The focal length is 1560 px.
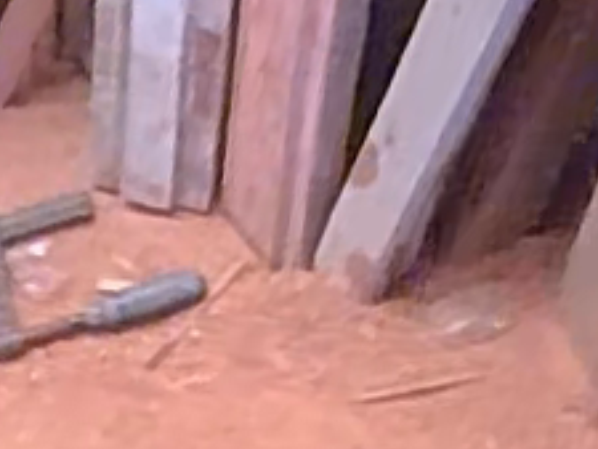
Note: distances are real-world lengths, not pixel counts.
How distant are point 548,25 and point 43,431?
0.624 m

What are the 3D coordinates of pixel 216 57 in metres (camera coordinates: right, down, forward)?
(-0.079, -0.161, 1.502)

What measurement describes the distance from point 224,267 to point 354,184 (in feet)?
0.630

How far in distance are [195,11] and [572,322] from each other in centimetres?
45.7

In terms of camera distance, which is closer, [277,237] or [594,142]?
[594,142]

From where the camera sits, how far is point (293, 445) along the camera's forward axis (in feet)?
4.838

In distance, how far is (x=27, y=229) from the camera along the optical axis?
163.0 centimetres

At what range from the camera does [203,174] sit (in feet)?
5.187

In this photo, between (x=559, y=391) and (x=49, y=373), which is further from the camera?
(x=49, y=373)

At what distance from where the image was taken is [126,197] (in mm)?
1623

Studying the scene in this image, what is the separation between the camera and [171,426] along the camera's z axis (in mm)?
1501

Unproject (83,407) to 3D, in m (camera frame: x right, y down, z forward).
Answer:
(-0.208, 0.177, 1.521)

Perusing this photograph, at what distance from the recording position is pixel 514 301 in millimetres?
1457

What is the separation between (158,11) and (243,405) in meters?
0.385

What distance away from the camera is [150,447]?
150.0 centimetres

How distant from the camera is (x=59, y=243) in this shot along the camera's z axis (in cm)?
161.2

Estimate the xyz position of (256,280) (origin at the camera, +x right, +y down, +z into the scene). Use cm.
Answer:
(-4.2, 5.4, 153.2)

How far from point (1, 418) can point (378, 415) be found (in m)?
0.371

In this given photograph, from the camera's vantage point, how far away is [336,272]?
1.509 m

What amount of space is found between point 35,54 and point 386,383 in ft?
1.910

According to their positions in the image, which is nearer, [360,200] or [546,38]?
[546,38]
